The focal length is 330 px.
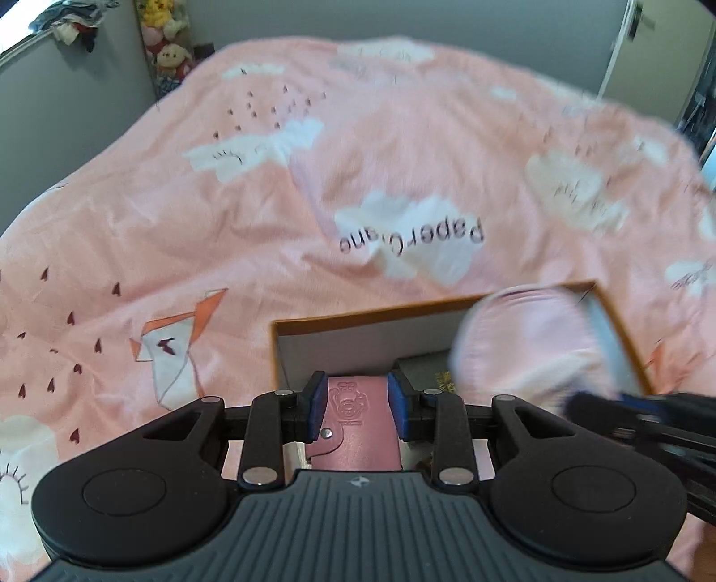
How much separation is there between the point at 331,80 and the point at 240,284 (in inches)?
15.93

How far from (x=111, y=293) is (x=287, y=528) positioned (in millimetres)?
289

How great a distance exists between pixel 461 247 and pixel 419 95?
8.14 inches

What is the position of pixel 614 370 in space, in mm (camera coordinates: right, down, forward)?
(207, 59, 206)

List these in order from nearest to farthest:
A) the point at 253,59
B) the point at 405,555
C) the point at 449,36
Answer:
the point at 405,555 < the point at 253,59 < the point at 449,36

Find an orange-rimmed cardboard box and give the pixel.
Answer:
(381, 314)

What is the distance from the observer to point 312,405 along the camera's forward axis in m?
0.101

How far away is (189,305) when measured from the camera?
0.252m

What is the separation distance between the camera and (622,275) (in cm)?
29.5

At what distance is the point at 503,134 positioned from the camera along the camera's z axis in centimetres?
33.5

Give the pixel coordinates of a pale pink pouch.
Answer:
(528,345)

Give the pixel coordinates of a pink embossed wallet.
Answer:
[358, 425]

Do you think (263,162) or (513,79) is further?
(513,79)

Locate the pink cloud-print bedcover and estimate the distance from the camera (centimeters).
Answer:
[313, 202], 31.4 centimeters

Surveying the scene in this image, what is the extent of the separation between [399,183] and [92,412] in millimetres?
346

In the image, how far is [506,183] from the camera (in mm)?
301

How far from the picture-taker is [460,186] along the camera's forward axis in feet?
0.975

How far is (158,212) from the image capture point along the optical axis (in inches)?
11.06

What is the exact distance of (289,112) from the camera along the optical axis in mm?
416

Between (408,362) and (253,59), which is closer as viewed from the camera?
(408,362)

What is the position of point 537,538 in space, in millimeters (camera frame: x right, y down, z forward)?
(31, 42, 40)

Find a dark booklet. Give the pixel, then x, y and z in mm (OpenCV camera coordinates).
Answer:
(425,367), at (50, 52, 240)
